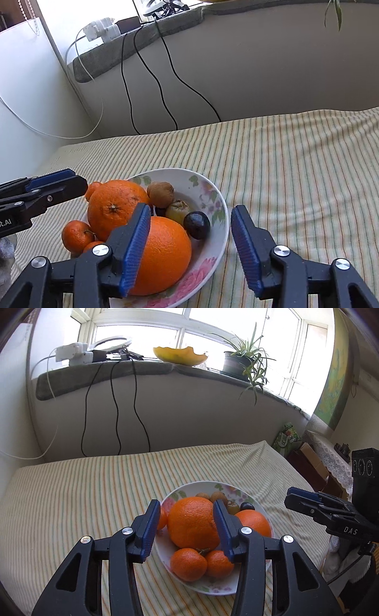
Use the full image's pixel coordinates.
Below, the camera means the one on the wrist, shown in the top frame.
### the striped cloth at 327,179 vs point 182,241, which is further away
the striped cloth at 327,179

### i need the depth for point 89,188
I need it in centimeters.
about 24 centimeters

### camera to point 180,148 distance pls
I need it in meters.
about 0.34 meters

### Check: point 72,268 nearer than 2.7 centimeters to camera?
nope

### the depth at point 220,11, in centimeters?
about 36 centimeters

